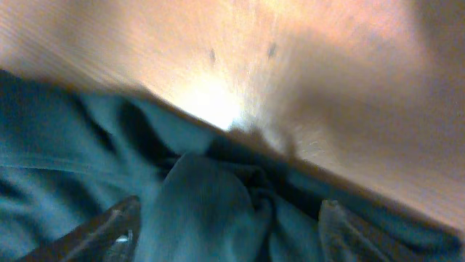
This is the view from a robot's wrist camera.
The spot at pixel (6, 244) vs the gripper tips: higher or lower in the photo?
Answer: In the photo, the spot at pixel (6, 244) appears lower than the gripper tips.
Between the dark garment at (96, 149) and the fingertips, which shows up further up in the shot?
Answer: The dark garment at (96, 149) is further up in the shot.
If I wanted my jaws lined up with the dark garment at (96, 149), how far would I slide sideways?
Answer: It comes to 90 millimetres to the left.
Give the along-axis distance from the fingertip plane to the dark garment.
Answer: That'd be 64 millimetres.
